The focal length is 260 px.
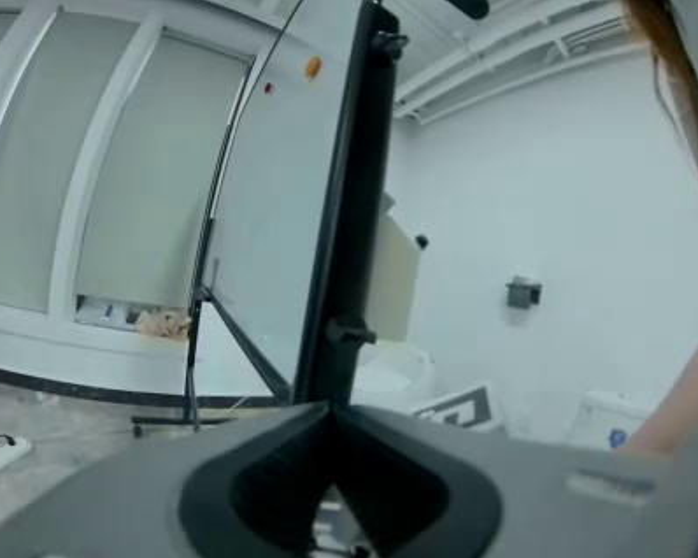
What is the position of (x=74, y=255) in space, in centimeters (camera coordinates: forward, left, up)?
(99.1, 146.5, 12.6)

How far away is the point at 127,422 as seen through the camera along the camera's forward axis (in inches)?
38.36

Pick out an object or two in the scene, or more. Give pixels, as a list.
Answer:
- whiteboard (274,216)

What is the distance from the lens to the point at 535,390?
120.1 cm

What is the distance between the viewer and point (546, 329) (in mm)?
1227

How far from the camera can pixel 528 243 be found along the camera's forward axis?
137.1cm

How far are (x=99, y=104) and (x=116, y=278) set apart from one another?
102.7 cm

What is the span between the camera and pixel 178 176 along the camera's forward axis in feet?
4.389

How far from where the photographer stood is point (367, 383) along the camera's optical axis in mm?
1304

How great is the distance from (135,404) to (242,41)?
2.479m

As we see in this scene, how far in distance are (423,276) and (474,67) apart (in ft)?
4.876

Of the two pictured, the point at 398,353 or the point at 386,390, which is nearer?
the point at 386,390

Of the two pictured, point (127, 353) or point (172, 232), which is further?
point (172, 232)

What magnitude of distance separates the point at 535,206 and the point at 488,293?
58.1 centimetres

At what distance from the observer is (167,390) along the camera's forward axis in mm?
1237

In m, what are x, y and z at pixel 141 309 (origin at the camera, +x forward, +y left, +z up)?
(1.248, 1.185, -0.182)

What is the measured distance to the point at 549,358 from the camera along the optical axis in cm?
117.7
